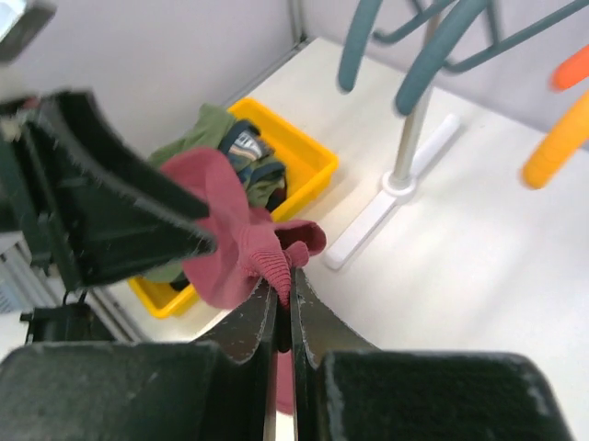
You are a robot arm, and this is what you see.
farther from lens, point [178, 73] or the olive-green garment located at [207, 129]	Point [178, 73].
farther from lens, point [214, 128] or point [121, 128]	Point [121, 128].
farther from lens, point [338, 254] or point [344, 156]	Point [344, 156].
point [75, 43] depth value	55.4 cm.
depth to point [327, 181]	62.2 cm.
